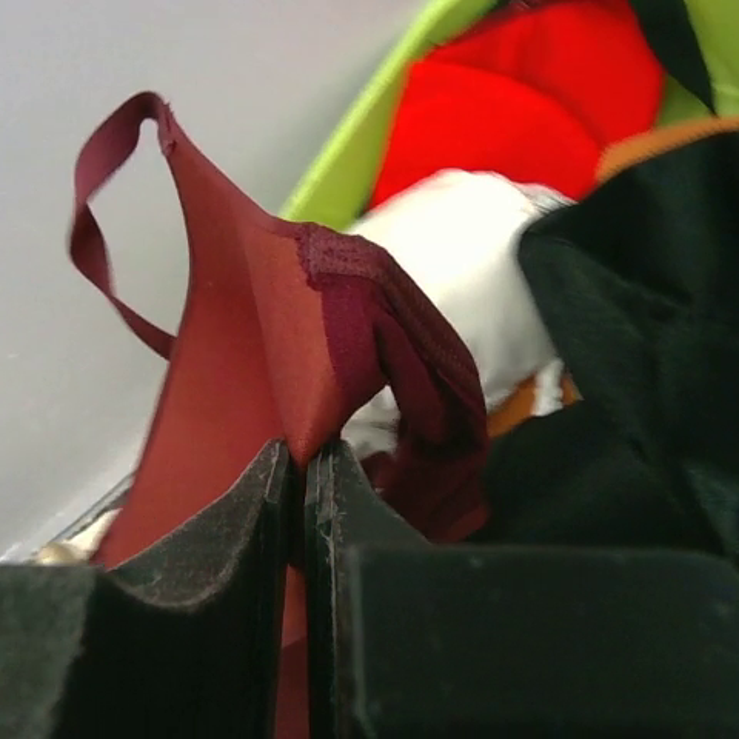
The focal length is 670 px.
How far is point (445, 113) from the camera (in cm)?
32.7
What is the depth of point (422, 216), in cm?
28.9
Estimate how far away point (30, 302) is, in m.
0.396
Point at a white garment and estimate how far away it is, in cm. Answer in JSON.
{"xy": [456, 262], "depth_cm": 27.6}
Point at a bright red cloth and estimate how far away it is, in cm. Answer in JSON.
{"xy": [518, 93], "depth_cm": 31.2}
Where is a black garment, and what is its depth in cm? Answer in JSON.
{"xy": [733, 308], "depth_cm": 22.8}
